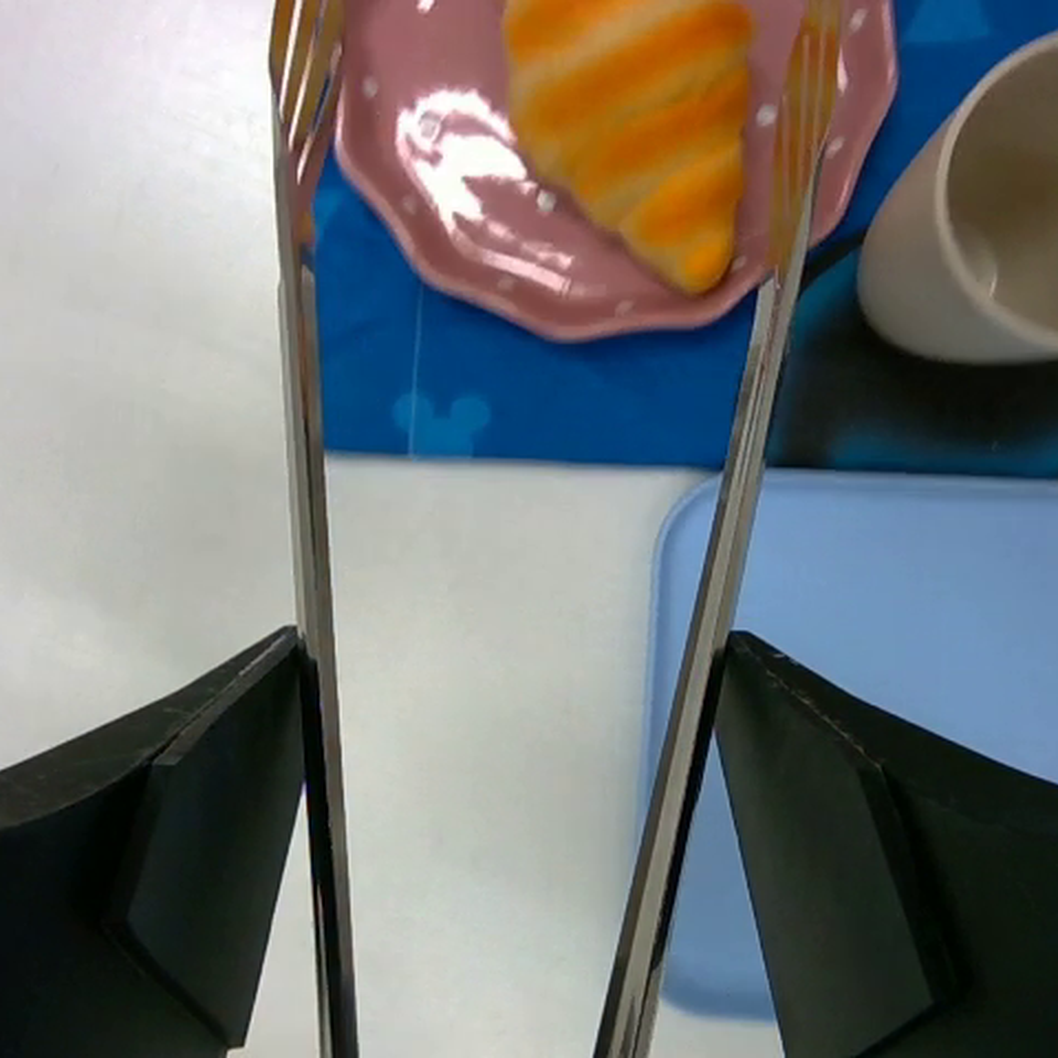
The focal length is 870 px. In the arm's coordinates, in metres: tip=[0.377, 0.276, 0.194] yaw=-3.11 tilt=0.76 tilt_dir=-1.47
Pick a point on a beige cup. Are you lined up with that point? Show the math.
Beige cup: pixel (1037, 199)
Going straight down, the gripper lands at: (550, 531)
Offset right in the picture ≈ 0.150 m
Offset up in the picture ≈ 0.105 m
Picture right, in the arm's axes = (cos(yaw), sin(yaw)) = (cos(-3.11), sin(-3.11)) = (-1.000, -0.032)
Picture up, in the arm's axes = (-sin(yaw), cos(yaw)) = (0.032, -1.000)
Move = offset right × picture right + offset up × picture up = 0.150 × (-1.000, -0.032) + 0.105 × (0.032, -1.000) = (-0.147, -0.110) m
New position = tip + move = (0.377, 0.276) + (-0.147, -0.110) = (0.230, 0.166) m
Length of the move = √((-0.147)² + (-0.110)²) = 0.184 m
Lined up (within 0.02 m)? 0.184 ≥ 0.02, so no
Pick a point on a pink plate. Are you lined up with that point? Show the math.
Pink plate: pixel (474, 188)
Going straight down, the gripper lands at: (550, 531)
Offset right in the picture ≈ -0.025 m
Offset up in the picture ≈ 0.124 m
Picture right, in the arm's axes = (cos(yaw), sin(yaw)) = (cos(-3.11), sin(-3.11)) = (-1.000, -0.032)
Picture up, in the arm's axes = (-sin(yaw), cos(yaw)) = (0.032, -1.000)
Move = offset right × picture right + offset up × picture up = -0.025 × (-1.000, -0.032) + 0.124 × (0.032, -1.000) = (0.029, -0.123) m
New position = tip + move = (0.377, 0.276) + (0.029, -0.123) = (0.406, 0.153) m
Length of the move = √(0.029² + (-0.123)²) = 0.126 m
Lined up (within 0.02 m)? 0.126 ≥ 0.02, so no
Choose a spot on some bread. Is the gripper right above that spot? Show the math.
Bread: pixel (640, 111)
Going straight down, the gripper lands at: (550, 531)
Offset right in the picture ≈ 0.030 m
Offset up in the picture ≈ 0.134 m
Picture right, in the arm's axes = (cos(yaw), sin(yaw)) = (cos(-3.11), sin(-3.11)) = (-1.000, -0.032)
Picture up, in the arm's axes = (-sin(yaw), cos(yaw)) = (0.032, -1.000)
Move = offset right × picture right + offset up × picture up = 0.030 × (-1.000, -0.032) + 0.134 × (0.032, -1.000) = (-0.026, -0.135) m
New position = tip + move = (0.377, 0.276) + (-0.026, -0.135) = (0.351, 0.141) m
Length of the move = √((-0.026)² + (-0.135)²) = 0.137 m
Lined up (within 0.02 m)? 0.137 ≥ 0.02, so no
